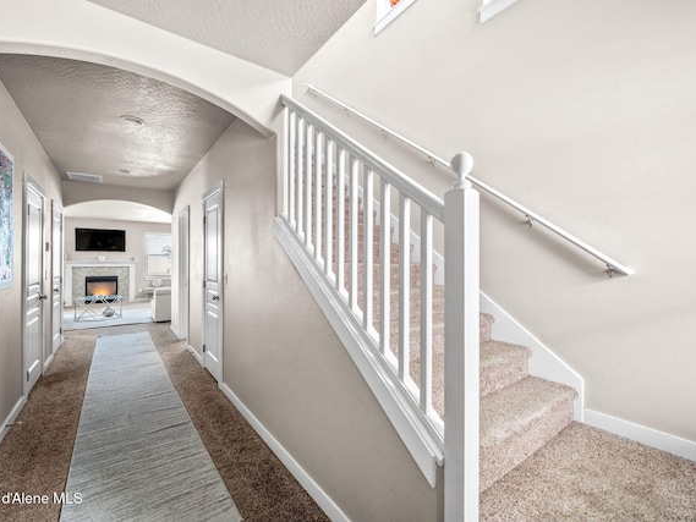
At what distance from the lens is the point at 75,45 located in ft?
5.25

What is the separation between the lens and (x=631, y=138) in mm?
1592

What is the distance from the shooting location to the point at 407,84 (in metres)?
2.69

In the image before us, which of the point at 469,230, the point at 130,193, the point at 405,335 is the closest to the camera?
the point at 469,230

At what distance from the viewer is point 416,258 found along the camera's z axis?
8.61ft

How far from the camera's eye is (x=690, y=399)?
1.45 metres

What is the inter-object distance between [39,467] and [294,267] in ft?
6.54

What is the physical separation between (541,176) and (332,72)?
8.16 feet

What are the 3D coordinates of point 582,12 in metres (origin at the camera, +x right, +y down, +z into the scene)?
(1.21, -1.28, 1.74)

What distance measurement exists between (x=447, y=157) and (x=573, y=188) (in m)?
0.85

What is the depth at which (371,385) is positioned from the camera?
1.36 m

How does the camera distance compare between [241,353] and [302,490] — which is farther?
[241,353]

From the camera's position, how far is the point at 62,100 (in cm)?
277

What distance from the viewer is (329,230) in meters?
1.71

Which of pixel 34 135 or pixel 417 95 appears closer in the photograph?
pixel 417 95

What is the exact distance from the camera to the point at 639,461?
143 centimetres

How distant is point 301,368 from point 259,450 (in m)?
0.81

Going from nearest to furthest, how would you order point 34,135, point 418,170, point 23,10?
point 23,10, point 418,170, point 34,135

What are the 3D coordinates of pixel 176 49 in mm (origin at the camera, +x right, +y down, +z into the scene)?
(-950, -1173, 1871)

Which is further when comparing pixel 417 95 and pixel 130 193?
pixel 130 193

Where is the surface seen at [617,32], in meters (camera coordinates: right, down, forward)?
(1.30, -1.10, 1.63)

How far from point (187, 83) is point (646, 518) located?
9.24ft

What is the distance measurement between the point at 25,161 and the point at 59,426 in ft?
7.87
